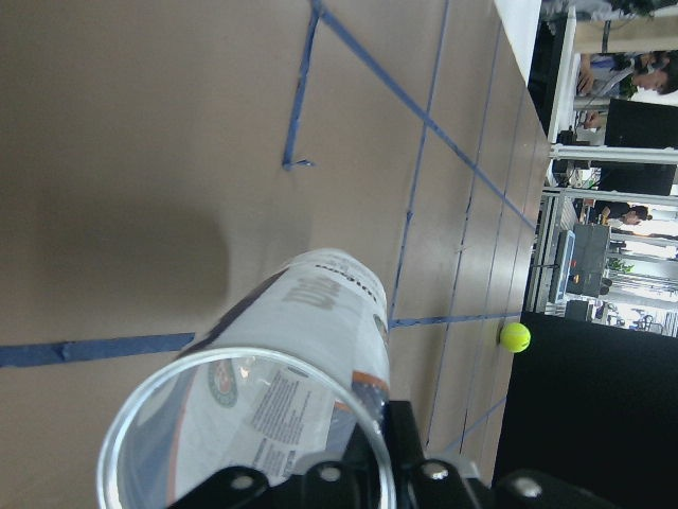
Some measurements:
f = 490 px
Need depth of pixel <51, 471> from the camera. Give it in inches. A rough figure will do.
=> 10 in
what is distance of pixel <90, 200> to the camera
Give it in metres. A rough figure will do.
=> 0.24 m
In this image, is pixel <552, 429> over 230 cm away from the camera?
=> No
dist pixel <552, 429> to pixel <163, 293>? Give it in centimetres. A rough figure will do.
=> 142 cm
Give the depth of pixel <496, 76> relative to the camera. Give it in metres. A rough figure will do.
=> 0.80 m
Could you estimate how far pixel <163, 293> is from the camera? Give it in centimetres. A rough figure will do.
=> 29 cm
